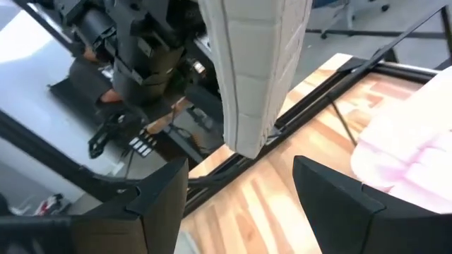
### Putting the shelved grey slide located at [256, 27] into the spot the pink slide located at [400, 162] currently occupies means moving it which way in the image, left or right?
Right.

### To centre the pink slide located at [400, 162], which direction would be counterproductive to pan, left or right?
Left.

